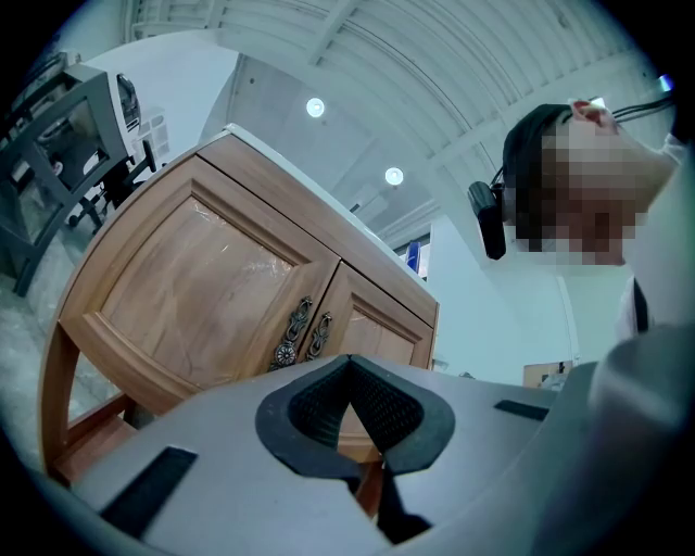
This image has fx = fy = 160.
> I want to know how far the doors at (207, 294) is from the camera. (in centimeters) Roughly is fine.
approximately 15 cm
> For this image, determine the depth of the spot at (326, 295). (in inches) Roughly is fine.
approximately 9 in
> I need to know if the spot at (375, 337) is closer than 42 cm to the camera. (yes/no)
yes
